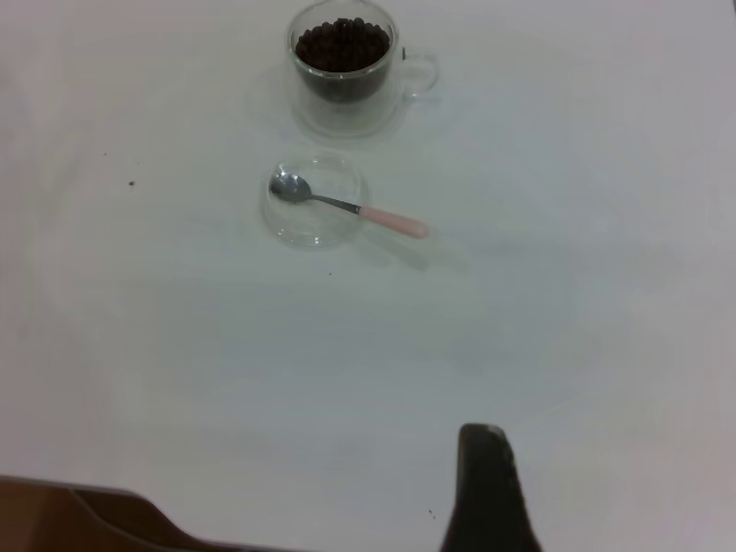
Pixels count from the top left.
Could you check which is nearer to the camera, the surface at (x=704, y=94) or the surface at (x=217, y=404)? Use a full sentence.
Comparing the surface at (x=704, y=94) and the surface at (x=217, y=404), the smaller distance from the camera belongs to the surface at (x=217, y=404).
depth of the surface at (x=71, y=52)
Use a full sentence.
From where the picture was taken, the surface at (x=71, y=52) is about 64.0 centimeters away.
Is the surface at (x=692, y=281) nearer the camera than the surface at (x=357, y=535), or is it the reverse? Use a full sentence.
Of the surface at (x=692, y=281) and the surface at (x=357, y=535), the one in front from the camera's view is the surface at (x=357, y=535).
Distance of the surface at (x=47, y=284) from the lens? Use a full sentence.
Measured from the camera, the surface at (x=47, y=284) is 52.8 centimeters away.
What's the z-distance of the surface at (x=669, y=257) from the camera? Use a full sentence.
From where the picture was taken, the surface at (x=669, y=257) is about 52.4 centimeters away.
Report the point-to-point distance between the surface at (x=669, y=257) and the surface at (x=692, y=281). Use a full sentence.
The vector from the surface at (x=669, y=257) to the surface at (x=692, y=281) has a length of 2.4 centimeters.
